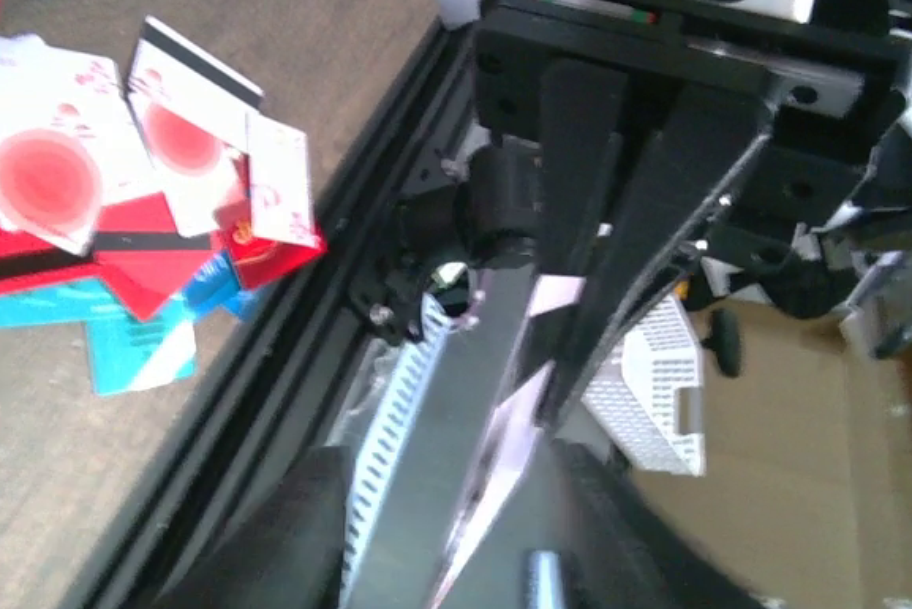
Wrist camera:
Should the red circle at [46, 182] be moved right or left so that it lands in the horizontal middle of the photo?
Answer:
Right
Quick check: is the white VIP card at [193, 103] more than 14 centimeters away from the fingertips on the gripper, as the crow flies?
Answer:
Yes
gripper goes 35 centimeters forward, fingertips past the red circle?
Answer:
Yes
